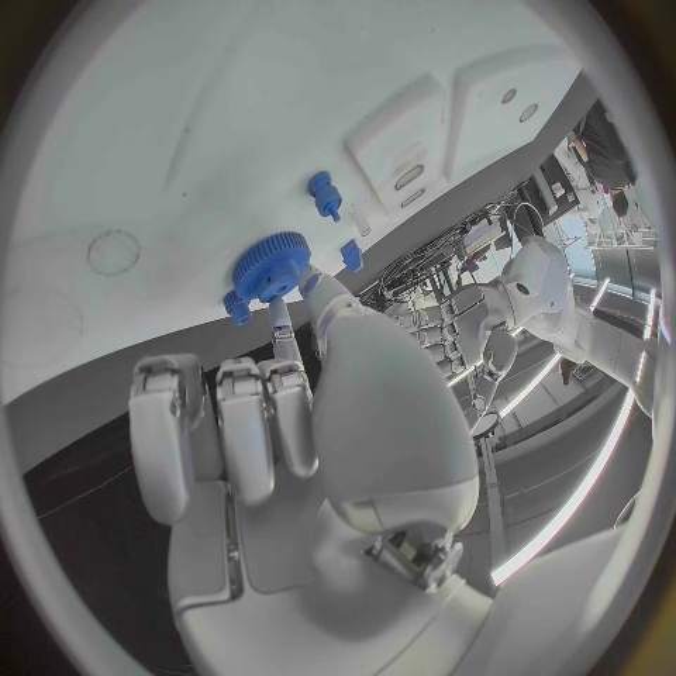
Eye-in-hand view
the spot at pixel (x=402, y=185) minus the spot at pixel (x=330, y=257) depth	-84 millimeters.
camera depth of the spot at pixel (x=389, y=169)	93 millimeters.
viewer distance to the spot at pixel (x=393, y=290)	670 millimeters.
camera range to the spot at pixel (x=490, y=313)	201 millimeters.
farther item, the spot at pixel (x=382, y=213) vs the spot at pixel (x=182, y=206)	The spot at pixel (x=382, y=213).
